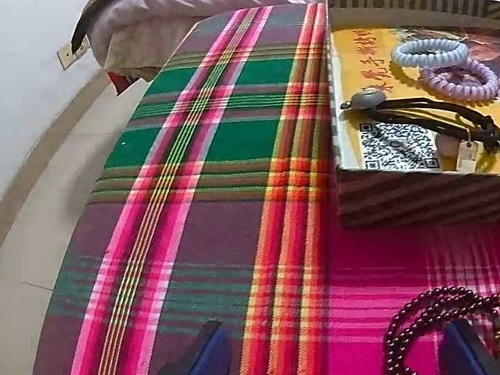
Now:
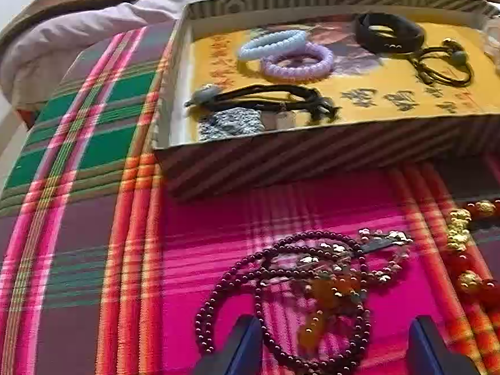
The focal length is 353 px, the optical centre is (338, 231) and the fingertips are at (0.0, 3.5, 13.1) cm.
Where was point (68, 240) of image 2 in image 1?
[194, 249]
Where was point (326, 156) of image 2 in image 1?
out of view
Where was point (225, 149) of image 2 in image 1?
[428, 185]
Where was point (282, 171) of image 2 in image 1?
[466, 212]
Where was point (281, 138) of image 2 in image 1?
[490, 184]
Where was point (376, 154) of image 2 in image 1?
out of view
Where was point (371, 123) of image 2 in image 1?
out of view
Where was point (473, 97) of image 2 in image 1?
out of view
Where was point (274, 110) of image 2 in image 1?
[447, 133]
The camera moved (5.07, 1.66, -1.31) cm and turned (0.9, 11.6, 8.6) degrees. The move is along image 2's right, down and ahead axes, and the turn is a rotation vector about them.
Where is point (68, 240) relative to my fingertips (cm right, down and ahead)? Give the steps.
Same point in image 1: (194, 249)
Lens distortion: large, but it has little effect on this depth
Corrected for the turn = (194, 249) rotated by (-0.9, -11.6, -8.6) degrees = (107, 286)
Shift in y = 286 - 240 = 46 px
Pixels from centre = 286 - 231 = 55 px
Depth = (focal length * move down - pixels from centre * move ahead) / shift = (353 * 1.66 - 55 * (-1.31)) / 46 = (585.98 - (-72.05)) / 46 = 658.03 / 46 = 14.3 cm
Right of the camera: about -13.9 cm
Down from the camera: about 0.5 cm
Offset = (right, down, depth) - fingertips = (-13.9, 0.5, 14.3) - (0.0, 3.5, 13.1) = (-13.9, -3.0, 1.2) cm
Is that point where the fingertips would close? no
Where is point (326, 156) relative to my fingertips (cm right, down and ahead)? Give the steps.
Same point in image 1: out of view, so can't triangulate
Depth by eye: about 16.2 cm
Right of the camera = (x - centre x) * depth / focal length = (326 - 338) * 16.2 / 353 = -0.6 cm
Down from the camera = (y - centre y) * depth / focal length = (156 - 231) * 16.2 / 353 = -3.4 cm
Offset = (right, down, depth) - fingertips = (-0.6, -3.4, 16.2) - (0.0, 3.5, 13.1) = (-0.6, -6.9, 3.1) cm
Is that point where the fingertips would close? no
